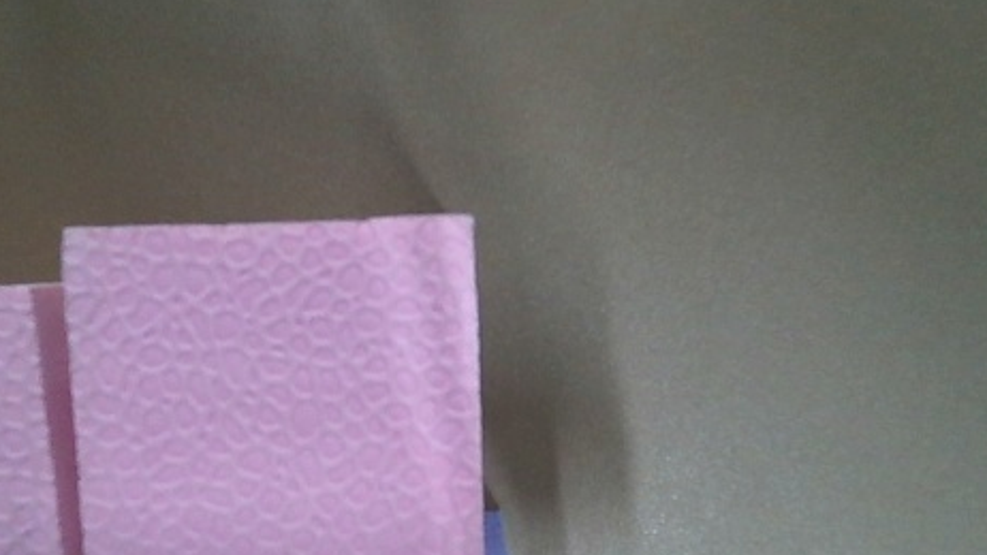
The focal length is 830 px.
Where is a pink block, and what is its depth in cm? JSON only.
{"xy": [276, 376], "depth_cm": 12.0}
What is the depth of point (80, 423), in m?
0.120
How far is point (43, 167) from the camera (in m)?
0.183
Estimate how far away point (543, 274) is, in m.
0.183
